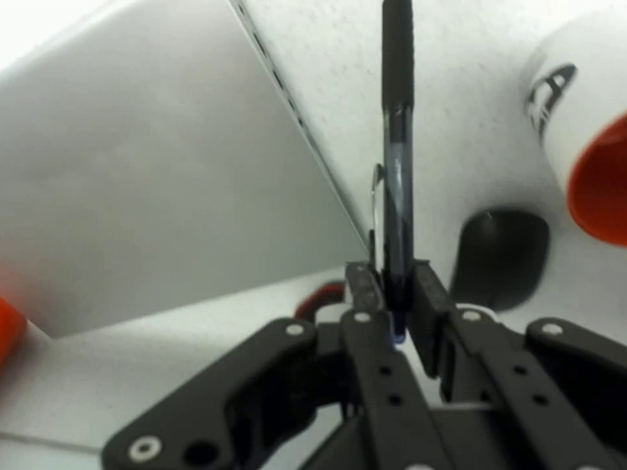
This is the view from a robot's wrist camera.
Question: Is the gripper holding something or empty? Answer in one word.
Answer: Holding

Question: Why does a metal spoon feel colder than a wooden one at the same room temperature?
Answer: Metal conducts heat away from your hand faster than wood does.

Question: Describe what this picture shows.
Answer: A black robot gripper holds a pen above a pale surface with a flat silver object, a dark rounded object, and a white cup with an orange-red inside.

Question: How far is the black pen at [400, 157] located from point [599, 85], in centimeters? Digits only.
Answer: 12.8

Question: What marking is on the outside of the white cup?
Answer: A black printed design

